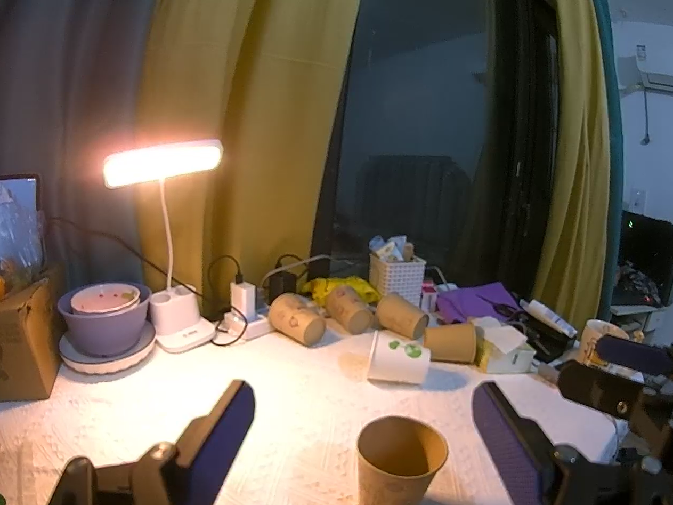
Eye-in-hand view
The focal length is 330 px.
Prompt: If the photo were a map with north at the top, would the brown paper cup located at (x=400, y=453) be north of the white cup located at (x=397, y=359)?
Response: No

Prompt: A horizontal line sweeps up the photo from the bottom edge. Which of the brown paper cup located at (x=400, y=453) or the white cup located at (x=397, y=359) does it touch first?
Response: The brown paper cup

